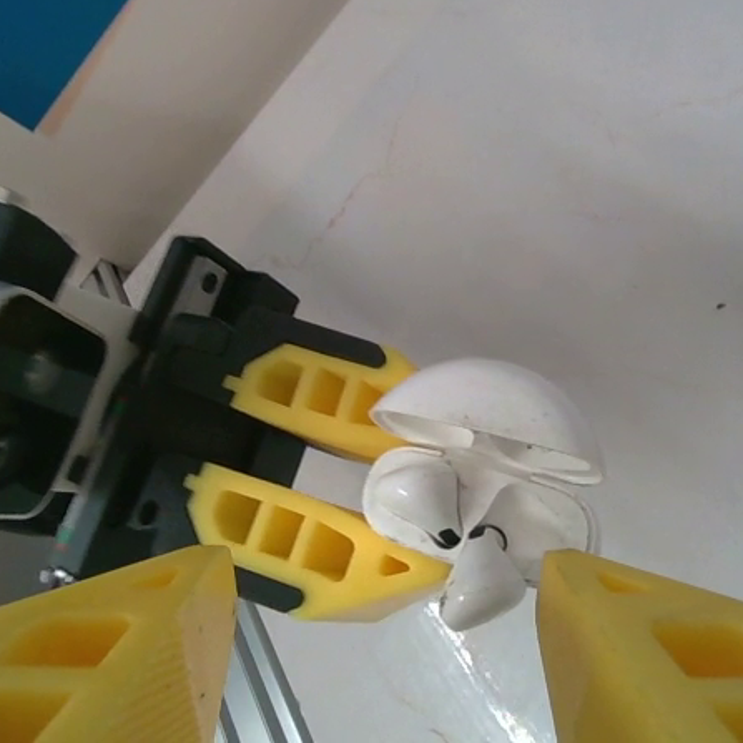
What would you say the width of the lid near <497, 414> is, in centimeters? around 2.0 centimeters
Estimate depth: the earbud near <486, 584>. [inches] around 4.4 inches
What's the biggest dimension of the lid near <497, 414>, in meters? around 0.039 meters
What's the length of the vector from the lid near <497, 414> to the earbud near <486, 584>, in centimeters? around 2.9 centimeters
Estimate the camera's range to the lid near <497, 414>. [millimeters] around 119 millimeters
